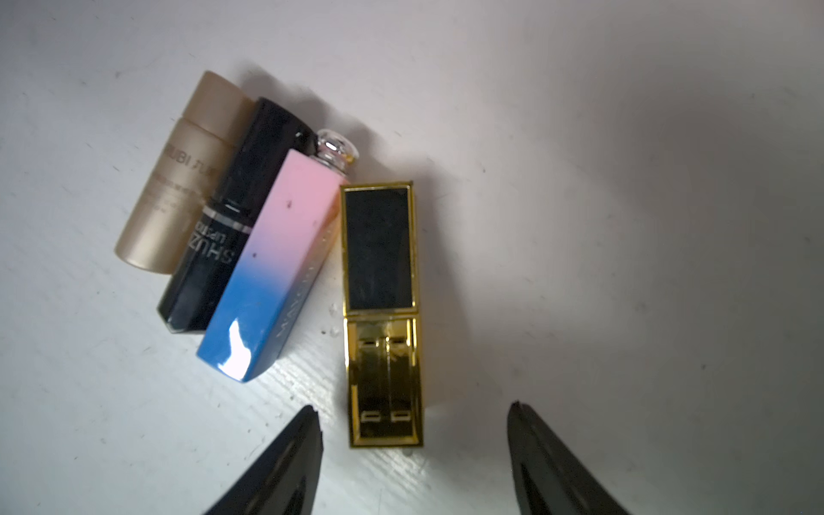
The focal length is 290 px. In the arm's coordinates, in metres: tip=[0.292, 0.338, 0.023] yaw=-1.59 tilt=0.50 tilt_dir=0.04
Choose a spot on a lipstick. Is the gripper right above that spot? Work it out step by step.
Lipstick: at (382, 319)
Spot straight below the gripper: (415, 419)
Offset right in the picture ~ -0.011 m
Offset up in the picture ~ 0.033 m
Picture right, in the arm's axes = (cos(yaw), sin(yaw)) = (cos(-1.59), sin(-1.59)) = (-0.019, -1.000)
Picture up, in the arm's axes = (-sin(yaw), cos(yaw)) = (1.000, -0.019)
Move = offset right * picture right + offset up * picture up = -0.011 * (-0.019, -1.000) + 0.033 * (1.000, -0.019) = (0.033, 0.010) m
Target = tip + move = (0.292, 0.338) + (0.033, 0.010) = (0.325, 0.348) m
Distance to move = sqrt(0.033**2 + 0.010**2) = 0.034 m
Lined up (within 0.02 m)? 0.034 >= 0.02, so no
